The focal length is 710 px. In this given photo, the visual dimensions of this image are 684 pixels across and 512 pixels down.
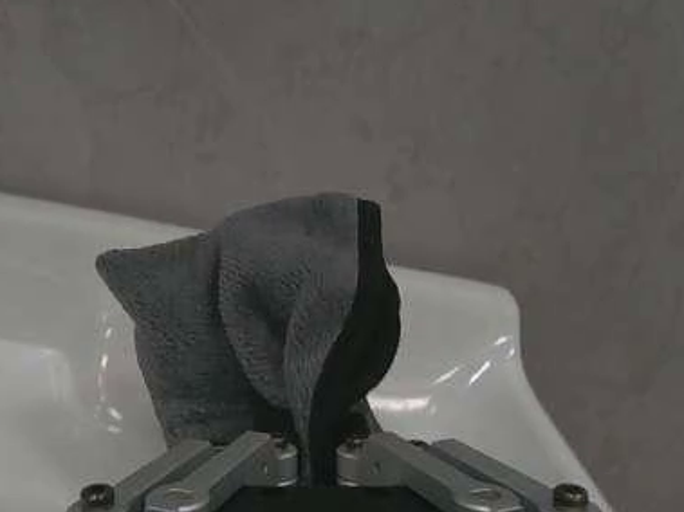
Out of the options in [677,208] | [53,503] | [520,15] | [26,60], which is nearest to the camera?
[53,503]

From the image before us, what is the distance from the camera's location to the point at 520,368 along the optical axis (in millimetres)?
359

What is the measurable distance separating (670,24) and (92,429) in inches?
13.38

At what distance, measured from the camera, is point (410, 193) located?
37.6cm

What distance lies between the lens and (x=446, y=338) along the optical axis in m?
0.364

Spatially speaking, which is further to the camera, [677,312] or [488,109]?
[677,312]

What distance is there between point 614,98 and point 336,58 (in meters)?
0.149

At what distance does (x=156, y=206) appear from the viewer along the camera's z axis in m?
0.350

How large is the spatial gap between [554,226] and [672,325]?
0.114 m

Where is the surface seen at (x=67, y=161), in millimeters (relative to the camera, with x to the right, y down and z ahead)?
(-134, -46, 332)

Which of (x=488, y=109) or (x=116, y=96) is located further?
(x=488, y=109)

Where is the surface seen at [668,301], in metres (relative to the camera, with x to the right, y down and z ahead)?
(0.196, 0.028, 0.442)

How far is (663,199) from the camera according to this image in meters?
0.410

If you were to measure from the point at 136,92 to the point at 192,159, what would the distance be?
4.2 cm

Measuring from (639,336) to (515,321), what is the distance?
0.391 feet

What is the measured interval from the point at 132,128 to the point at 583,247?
0.258 meters

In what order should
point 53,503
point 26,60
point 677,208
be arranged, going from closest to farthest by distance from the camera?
point 53,503, point 26,60, point 677,208

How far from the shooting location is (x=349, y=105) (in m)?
0.349

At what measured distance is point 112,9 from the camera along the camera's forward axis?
0.307 meters

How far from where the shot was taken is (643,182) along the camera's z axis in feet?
1.322

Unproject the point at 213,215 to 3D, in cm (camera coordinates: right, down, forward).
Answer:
(-6.7, -2.1, 35.8)

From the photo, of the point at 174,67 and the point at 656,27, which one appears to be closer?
the point at 174,67

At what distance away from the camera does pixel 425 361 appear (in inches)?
14.22
